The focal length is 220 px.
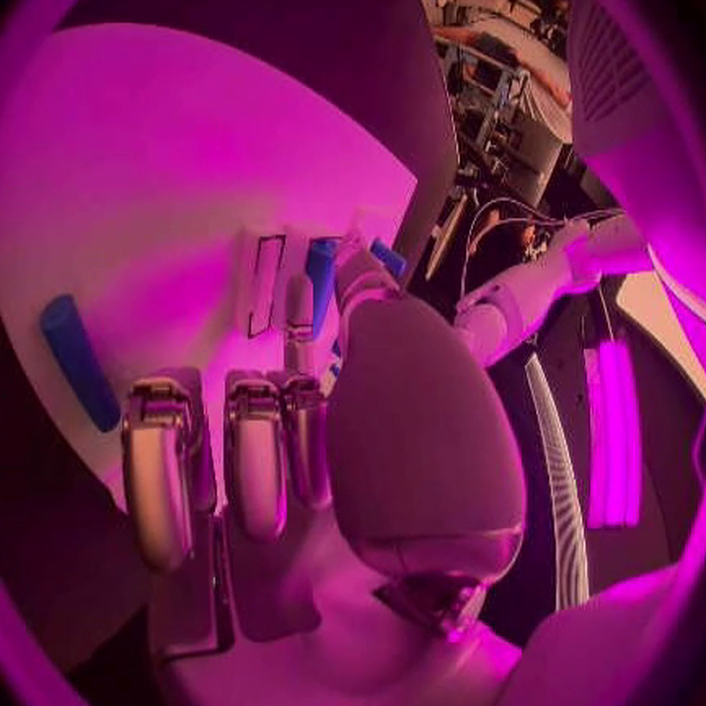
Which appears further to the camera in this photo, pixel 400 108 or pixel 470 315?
pixel 470 315

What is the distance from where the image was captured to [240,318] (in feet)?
0.401

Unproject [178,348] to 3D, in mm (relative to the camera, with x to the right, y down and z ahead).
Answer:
(-91, -2, 93)

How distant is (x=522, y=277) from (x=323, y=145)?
1.499 feet

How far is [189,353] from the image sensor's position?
0.331 ft

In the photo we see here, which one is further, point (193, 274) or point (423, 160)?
point (423, 160)

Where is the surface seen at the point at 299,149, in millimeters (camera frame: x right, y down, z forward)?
(-27, -89, 97)

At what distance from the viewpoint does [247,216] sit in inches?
3.71

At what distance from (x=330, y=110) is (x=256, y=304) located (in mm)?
103

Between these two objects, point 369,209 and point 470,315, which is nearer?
point 369,209

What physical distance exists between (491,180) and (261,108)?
0.742 m

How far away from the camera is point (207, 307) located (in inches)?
3.93

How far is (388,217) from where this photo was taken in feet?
0.829

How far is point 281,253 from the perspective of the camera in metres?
0.112

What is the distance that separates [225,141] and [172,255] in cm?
4.5

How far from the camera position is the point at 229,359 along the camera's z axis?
134 mm

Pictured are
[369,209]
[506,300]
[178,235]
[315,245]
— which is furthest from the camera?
[506,300]

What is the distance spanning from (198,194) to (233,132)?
0.085 ft

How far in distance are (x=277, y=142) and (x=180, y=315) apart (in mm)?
84

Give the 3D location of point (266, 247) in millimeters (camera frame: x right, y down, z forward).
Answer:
(-43, -43, 101)

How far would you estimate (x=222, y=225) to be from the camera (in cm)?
8.5

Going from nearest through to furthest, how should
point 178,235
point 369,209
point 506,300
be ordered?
point 178,235
point 369,209
point 506,300

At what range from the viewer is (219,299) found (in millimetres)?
105
